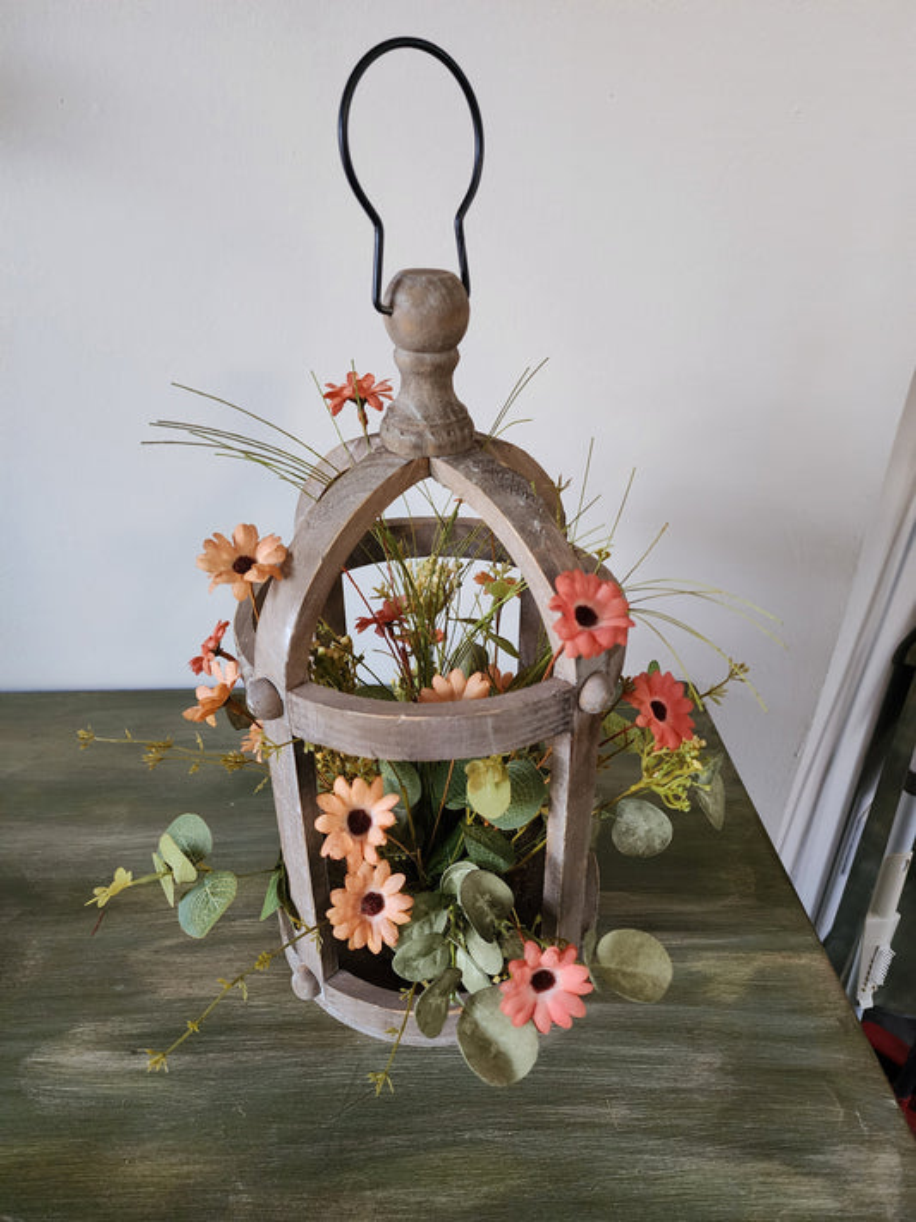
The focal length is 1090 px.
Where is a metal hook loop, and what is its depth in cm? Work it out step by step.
Pixel: (354, 179)
Edges: (389, 313), (403, 38)
Span in the image = √((403 − 389)² + (313 − 38)²) = 275 px
Actual span ≈ 11.0 cm
Distance = focal length × actual span ÷ span in the image = 1090 × 11.0 ÷ 275 = 43.6 cm
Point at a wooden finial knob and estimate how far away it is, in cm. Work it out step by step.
Pixel: (427, 365)
Edges: (427, 268), (427, 454)
Span in the image = 454 − 268 = 186 px
Actual span ≈ 8.0 cm
Distance = focal length × actual span ÷ span in the image = 1090 × 8.0 ÷ 186 = 46.9 cm
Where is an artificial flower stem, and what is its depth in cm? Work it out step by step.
Pixel: (392, 1054)
Edges: (377, 1097), (415, 985)
Span in the image = √((415 − 377)² + (1097 − 985)²) = 118 px
Actual span ≈ 5.6 cm
Distance = focal length × actual span ÷ span in the image = 1090 × 5.6 ÷ 118 = 51.7 cm
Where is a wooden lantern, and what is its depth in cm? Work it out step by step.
Pixel: (408, 724)
Edges: (408, 1040), (435, 270)
Span in the image = √((435 − 408)² + (1040 − 270)²) = 770 px
Actual span ≈ 33.5 cm
Distance = focal length × actual span ÷ span in the image = 1090 × 33.5 ÷ 770 = 47.4 cm
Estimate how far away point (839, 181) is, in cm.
69.8
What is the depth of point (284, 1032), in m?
0.574
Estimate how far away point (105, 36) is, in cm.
63.5
